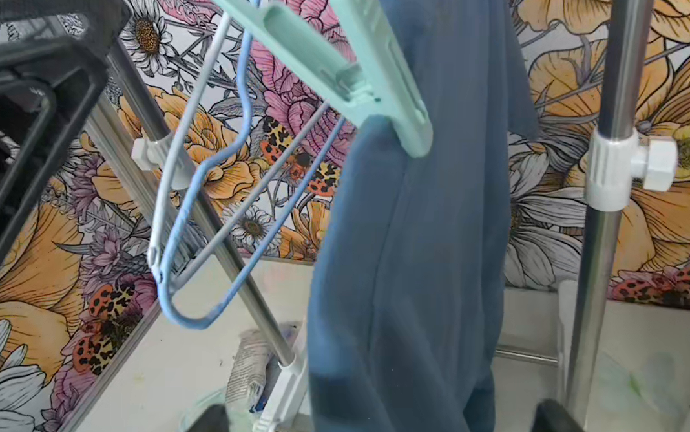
The depth of the spot at (198, 30) is 0.59 metres.
By my estimate, the spot at (537, 242) is 0.62 metres from the camera.
For the spot at (537, 26) versus the spot at (73, 110), closer to the camera is the spot at (73, 110).
The depth at the spot at (586, 373) is 0.41 metres.
The camera sees the spot at (89, 367) at a depth of 0.82 metres.
The depth of the spot at (138, 385) is 0.74 metres.
